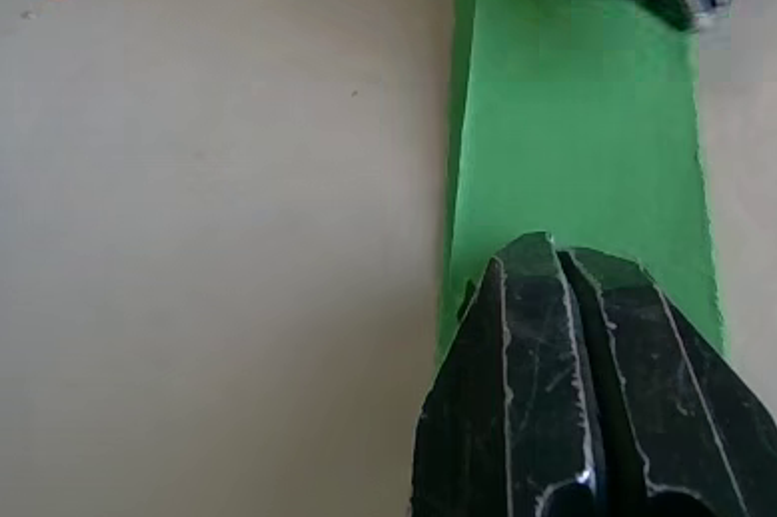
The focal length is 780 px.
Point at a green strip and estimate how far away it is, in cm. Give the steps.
Position in the image: (572, 82)
Edges: (452, 99), (695, 111)
Size in pixels = √((695 − 452)² + (111 − 99)²) = 243 px
True size ≈ 3.8 cm
Distance = focal length × true size / size in pixels = 780 × 3.8 / 243 = 12.2 cm
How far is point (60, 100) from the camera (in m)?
0.12
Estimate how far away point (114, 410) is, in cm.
9.9
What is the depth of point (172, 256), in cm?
11.0
